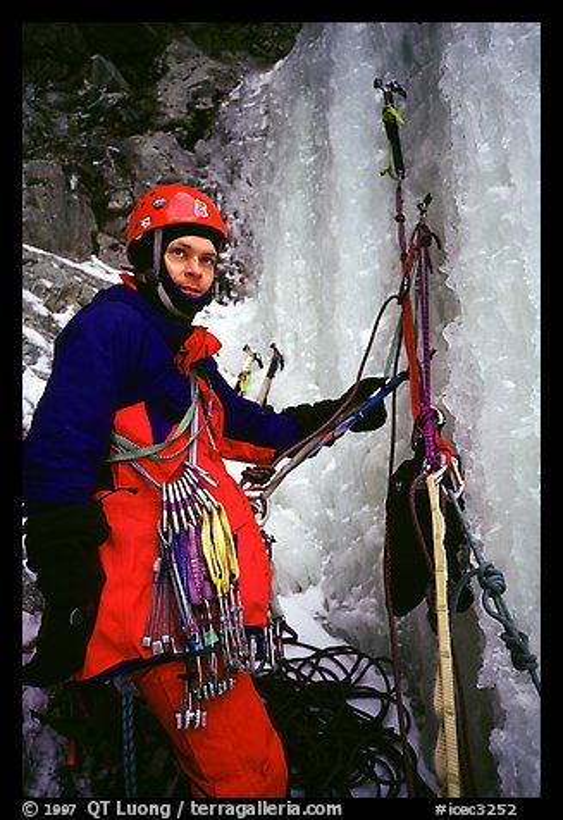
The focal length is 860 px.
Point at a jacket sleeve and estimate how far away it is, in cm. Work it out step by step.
Location: (78, 410)
Endpoints: (45, 509), (112, 305)
Size in the image = sqrt((112 - 45)^2 + (509 - 305)^2) = 215 px
Physical size: about 47.2 cm
Distance = focal length * physical size / size in the image = 860 * 47.2 / 215 = 188.8 cm
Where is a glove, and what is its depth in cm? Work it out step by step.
Location: (64, 586)
Endpoints: (55, 683), (73, 505)
Size in the image = sqrt((73 - 55)^2 + (683 - 505)^2) = 179 px
Physical size: about 38.6 cm
Distance = focal length * physical size / size in the image = 860 * 38.6 / 179 = 185.5 cm
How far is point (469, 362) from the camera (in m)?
2.521
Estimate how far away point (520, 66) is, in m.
2.439
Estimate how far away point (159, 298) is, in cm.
208.9
